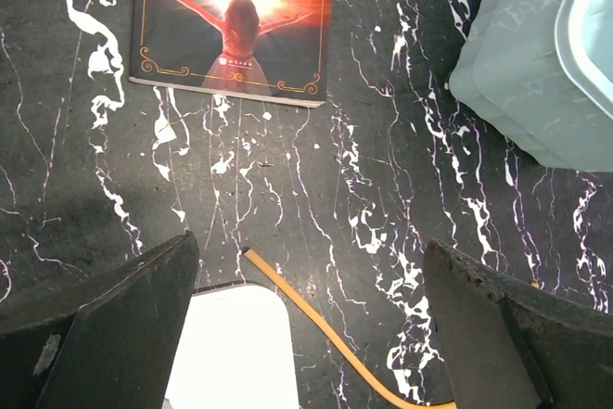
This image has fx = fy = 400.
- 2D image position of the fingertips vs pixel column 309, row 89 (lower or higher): lower
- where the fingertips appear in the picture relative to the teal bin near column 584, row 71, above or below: below
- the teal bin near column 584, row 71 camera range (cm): 25.6
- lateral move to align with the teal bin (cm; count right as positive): 17.8
